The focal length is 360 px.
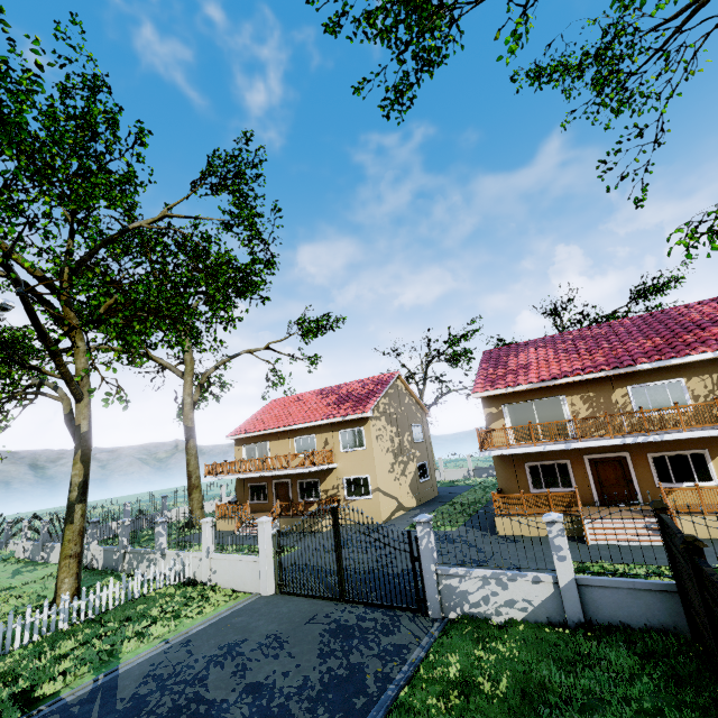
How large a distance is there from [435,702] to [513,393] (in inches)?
588

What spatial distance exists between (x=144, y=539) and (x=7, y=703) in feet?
66.8

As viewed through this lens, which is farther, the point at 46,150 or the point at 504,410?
the point at 504,410

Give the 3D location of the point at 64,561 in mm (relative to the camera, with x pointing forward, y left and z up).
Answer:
(13539, 11106, -7637)

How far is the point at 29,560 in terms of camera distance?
76.3ft

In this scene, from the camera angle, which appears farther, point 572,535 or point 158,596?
point 572,535

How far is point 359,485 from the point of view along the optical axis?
23.0 m

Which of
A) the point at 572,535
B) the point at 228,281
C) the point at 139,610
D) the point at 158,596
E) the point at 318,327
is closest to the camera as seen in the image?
the point at 139,610

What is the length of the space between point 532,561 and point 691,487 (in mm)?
8024

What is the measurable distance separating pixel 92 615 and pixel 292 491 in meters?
14.3

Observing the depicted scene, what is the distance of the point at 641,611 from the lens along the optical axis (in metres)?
7.62

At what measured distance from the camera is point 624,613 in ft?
25.5

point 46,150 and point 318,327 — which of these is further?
point 318,327

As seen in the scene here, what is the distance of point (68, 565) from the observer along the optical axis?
13531 millimetres

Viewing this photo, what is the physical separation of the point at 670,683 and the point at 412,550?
5781 mm

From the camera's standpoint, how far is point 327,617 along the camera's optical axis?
10359mm

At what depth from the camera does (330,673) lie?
7.76m

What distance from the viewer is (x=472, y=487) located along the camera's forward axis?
1262 inches

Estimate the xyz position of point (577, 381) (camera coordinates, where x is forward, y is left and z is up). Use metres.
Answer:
(17.47, -10.62, -1.12)

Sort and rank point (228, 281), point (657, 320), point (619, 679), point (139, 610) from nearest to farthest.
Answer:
1. point (619, 679)
2. point (139, 610)
3. point (657, 320)
4. point (228, 281)

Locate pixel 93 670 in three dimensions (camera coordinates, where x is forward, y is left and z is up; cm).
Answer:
(920, 680, -797)

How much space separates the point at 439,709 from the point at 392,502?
17.4m

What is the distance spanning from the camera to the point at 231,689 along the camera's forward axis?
7621 millimetres
